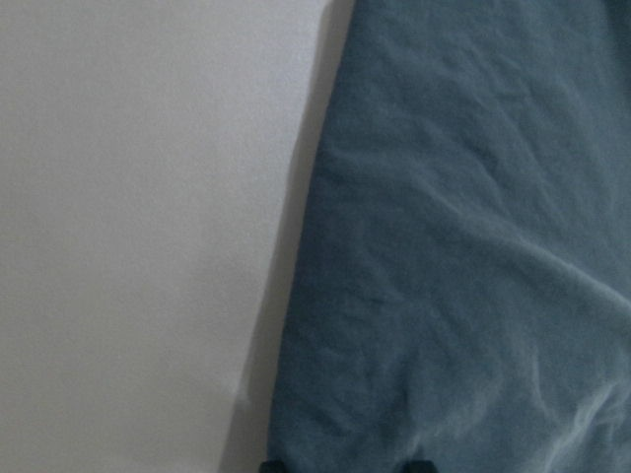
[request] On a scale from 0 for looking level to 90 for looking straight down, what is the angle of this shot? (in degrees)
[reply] 63 degrees
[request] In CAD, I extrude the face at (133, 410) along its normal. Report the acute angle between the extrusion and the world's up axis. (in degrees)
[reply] 0 degrees
